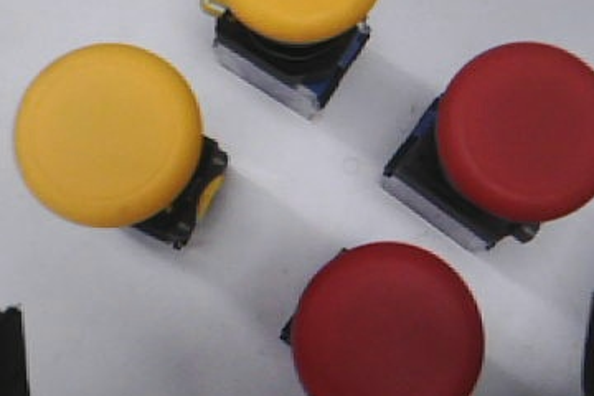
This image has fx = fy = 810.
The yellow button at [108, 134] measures 37 mm across.
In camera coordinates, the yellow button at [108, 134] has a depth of 163 mm.
